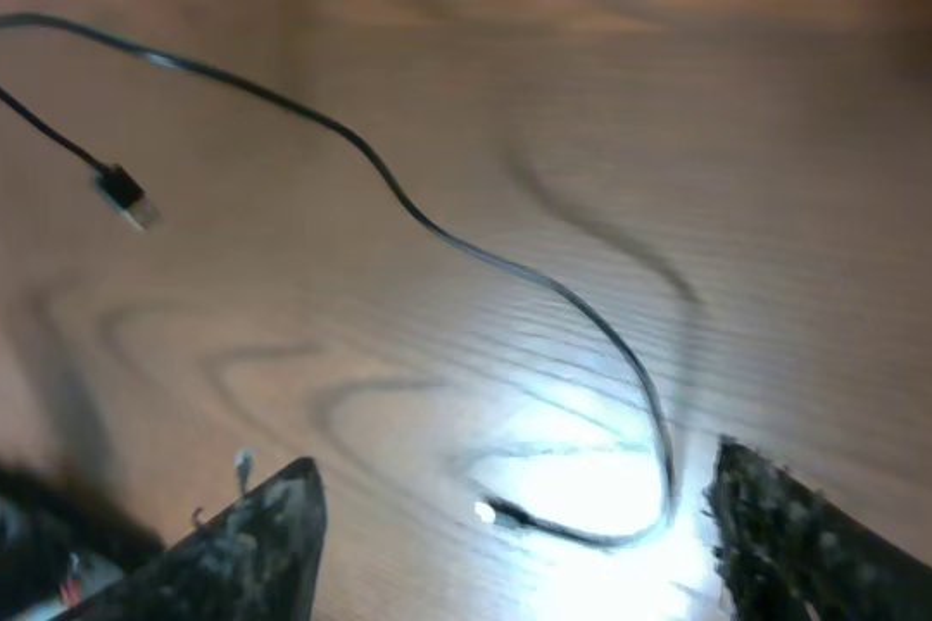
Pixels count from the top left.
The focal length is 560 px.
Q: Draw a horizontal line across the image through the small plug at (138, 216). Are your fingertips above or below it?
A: In the image, the fingertips are below the small plug at (138, 216).
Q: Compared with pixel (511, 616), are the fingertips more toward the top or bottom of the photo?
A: The fingertips are nearer the top of the photo than pixel (511, 616).
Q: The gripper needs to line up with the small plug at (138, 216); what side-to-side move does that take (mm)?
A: I'd say 252 mm to the left.
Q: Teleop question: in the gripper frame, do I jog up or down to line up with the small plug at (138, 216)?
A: Shift down.
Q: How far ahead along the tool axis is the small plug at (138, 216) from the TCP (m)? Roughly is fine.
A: Around 0.30 m to go.
